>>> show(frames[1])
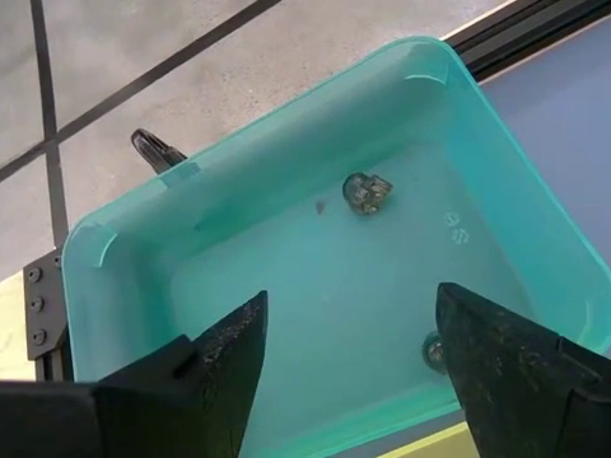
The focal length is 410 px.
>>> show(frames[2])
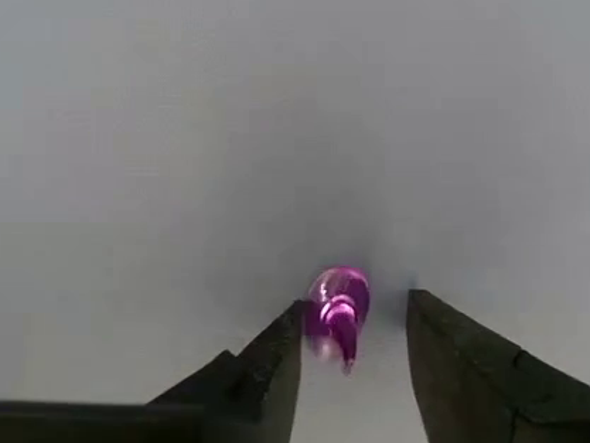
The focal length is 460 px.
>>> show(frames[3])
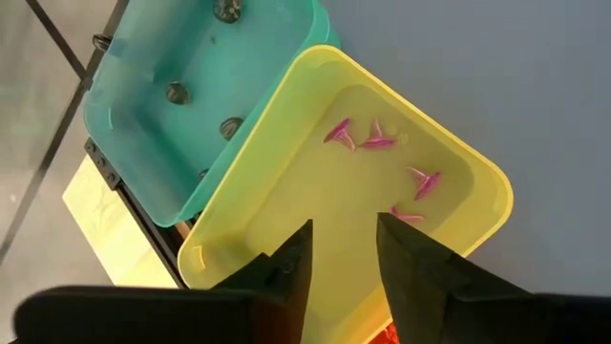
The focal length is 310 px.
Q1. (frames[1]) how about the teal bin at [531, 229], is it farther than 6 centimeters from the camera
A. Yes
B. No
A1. A. Yes

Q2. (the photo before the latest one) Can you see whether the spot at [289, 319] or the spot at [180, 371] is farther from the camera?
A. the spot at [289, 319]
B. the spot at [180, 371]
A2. B. the spot at [180, 371]

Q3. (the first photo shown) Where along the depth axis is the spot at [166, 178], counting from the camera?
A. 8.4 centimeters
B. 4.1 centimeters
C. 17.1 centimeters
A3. C. 17.1 centimeters

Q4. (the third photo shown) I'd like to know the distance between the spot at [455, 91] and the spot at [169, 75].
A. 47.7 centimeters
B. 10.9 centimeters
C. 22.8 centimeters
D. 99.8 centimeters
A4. C. 22.8 centimeters

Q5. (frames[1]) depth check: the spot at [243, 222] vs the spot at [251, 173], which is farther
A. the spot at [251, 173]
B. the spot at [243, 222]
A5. B. the spot at [243, 222]

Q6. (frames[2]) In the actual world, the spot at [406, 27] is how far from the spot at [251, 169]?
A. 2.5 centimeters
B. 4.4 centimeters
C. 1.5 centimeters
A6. B. 4.4 centimeters

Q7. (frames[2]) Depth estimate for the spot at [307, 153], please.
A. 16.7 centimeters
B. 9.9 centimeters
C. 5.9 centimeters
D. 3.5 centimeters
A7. B. 9.9 centimeters

